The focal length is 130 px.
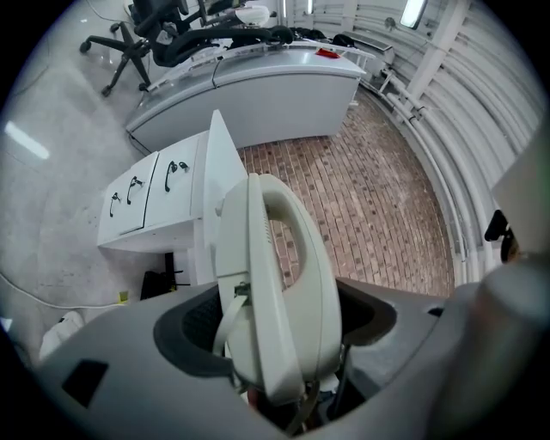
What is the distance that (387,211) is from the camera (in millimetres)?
794

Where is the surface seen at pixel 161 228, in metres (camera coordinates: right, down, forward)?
(-0.318, 0.030, 0.288)

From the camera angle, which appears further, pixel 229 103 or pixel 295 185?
pixel 295 185

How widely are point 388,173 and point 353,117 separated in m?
0.727

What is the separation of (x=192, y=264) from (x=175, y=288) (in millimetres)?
251

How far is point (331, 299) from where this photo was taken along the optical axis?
0.068 metres

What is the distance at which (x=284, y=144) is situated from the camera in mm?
980

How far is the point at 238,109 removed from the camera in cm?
60.8

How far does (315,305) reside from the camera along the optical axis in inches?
2.64

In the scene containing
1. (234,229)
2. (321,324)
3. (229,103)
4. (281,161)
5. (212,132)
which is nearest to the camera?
(321,324)

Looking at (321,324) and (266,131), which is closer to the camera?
(321,324)

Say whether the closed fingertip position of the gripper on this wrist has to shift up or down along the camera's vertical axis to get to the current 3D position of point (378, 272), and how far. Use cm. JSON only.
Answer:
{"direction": "down", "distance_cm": 31.8}

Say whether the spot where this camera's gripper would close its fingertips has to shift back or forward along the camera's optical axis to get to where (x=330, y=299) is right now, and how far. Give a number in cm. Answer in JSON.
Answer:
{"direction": "back", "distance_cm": 4.2}

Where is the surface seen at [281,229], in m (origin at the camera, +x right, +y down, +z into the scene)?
(0.031, 0.075, 0.811)

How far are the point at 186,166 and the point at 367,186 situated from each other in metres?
1.089

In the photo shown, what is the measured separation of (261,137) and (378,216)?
1018 mm

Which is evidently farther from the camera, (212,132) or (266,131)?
(266,131)

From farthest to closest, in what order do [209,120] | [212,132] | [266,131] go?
[266,131] → [209,120] → [212,132]

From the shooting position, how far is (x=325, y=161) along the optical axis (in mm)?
923

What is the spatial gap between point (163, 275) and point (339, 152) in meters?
1.580

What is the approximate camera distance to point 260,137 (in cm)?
85.5

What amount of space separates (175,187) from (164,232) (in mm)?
145

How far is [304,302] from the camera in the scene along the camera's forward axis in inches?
2.74

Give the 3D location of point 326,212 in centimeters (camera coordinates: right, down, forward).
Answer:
(32.5, -2.9, 82.1)

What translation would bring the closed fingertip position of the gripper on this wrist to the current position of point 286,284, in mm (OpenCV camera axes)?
(52, 352, 613)

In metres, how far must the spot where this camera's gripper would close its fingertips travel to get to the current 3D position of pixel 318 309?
0.048

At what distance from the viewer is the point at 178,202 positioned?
29.8cm
